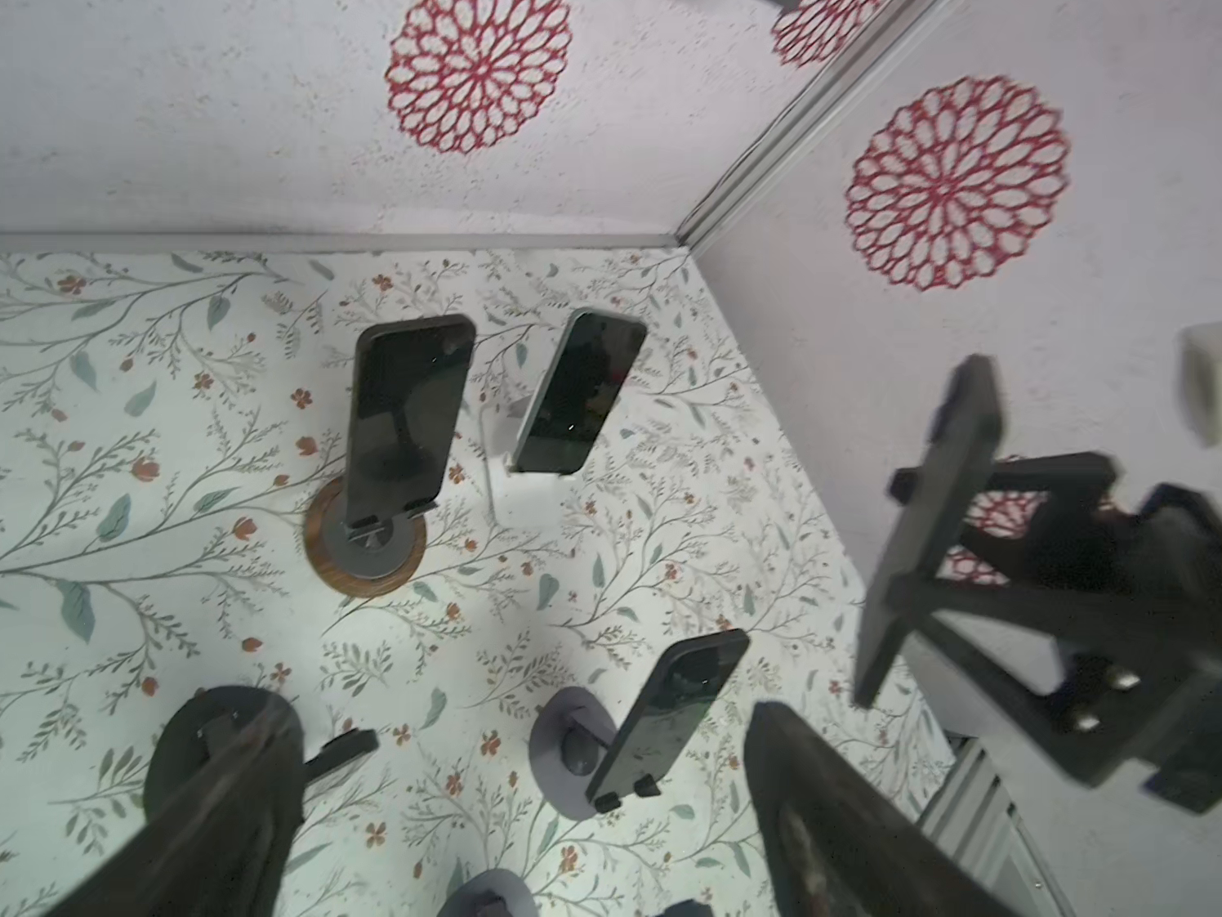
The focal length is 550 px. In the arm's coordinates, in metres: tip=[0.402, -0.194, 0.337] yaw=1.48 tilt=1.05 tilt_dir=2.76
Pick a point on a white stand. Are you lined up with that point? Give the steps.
White stand: pixel (528, 496)
Spot straight below the gripper: (350, 751)
Error right in the image ≈ 0.163 m
Error up in the image ≈ 0.194 m
Image right, in the arm's axes = (cos(yaw), sin(yaw)) = (cos(1.48), sin(1.48)) = (0.091, 0.996)
Image up, in the arm's axes = (-sin(yaw), cos(yaw)) = (-0.996, 0.091)
Move = error right × image right + error up × image up = 0.163 × (0.091, 0.996) + 0.194 × (-0.996, 0.091) = (-0.178, 0.180) m
Target = tip + move = (0.402, -0.194) + (-0.178, 0.180) = (0.224, -0.014) m
Distance to move = √((-0.178)² + 0.180²) = 0.253 m
Lined up (within 0.02 m)? 0.253 ≥ 0.02, so no
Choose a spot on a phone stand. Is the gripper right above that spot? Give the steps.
Phone stand: pixel (364, 564)
Spot straight below the gripper: (350, 751)
Error right in the image ≈ 0.025 m
Error up in the image ≈ 0.116 m
Image right, in the arm's axes = (cos(yaw), sin(yaw)) = (cos(1.48), sin(1.48)) = (0.091, 0.996)
Image up, in the arm's axes = (-sin(yaw), cos(yaw)) = (-0.996, 0.091)
Move = error right × image right + error up × image up = 0.025 × (0.091, 0.996) + 0.116 × (-0.996, 0.091) = (-0.113, 0.035) m
Target = tip + move = (0.402, -0.194) + (-0.113, 0.035) = (0.289, -0.159) m
Distance to move = √((-0.113)² + 0.035²) = 0.118 m
Lined up (within 0.02 m)? 0.118 ≥ 0.02, so no
